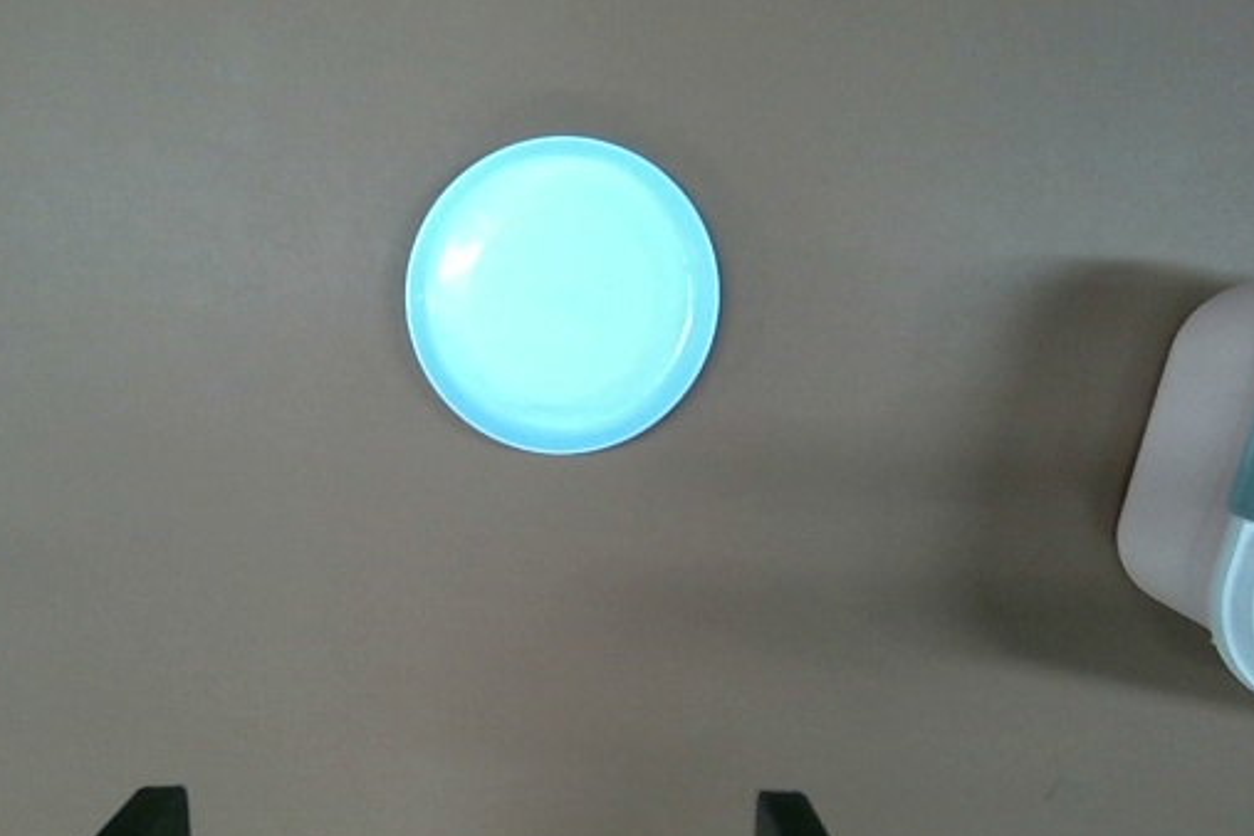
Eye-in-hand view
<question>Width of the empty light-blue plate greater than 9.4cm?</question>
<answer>Yep</answer>
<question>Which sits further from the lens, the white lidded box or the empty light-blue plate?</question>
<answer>The empty light-blue plate</answer>
